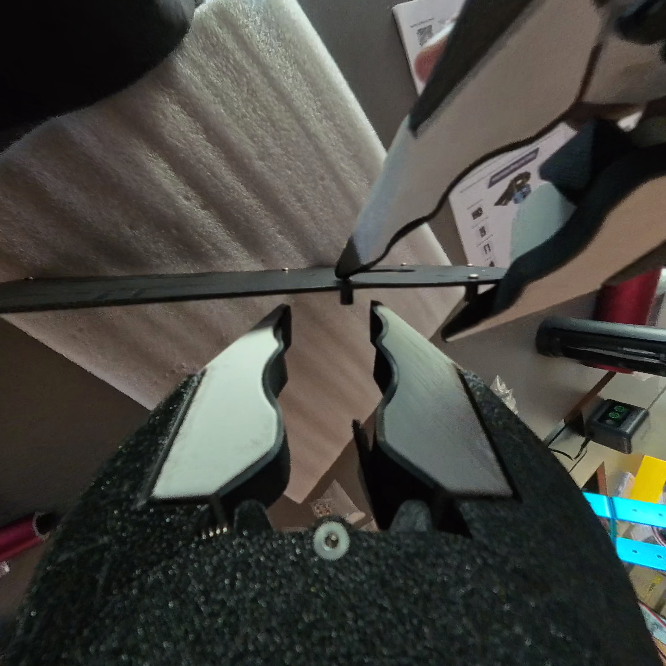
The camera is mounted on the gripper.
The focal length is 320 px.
Quick one: depth of the spot at pixel [252, 433] (centimeters)? Digits only.

7.4

Quick one: depth of the spot at pixel [581, 333] (centimeters)? Digits only.

39.0

Quick one: depth of the spot at pixel [544, 379] (centimeters)? Digits only.

45.9

Quick one: depth of the spot at pixel [629, 84] (centimeters)? Digits only.

8.8

Quick one: depth of the spot at pixel [213, 481] (centimeters)? Digits only.

6.4

Quick one: depth of the spot at pixel [39, 402] (centimeters)? Digits only.

19.7

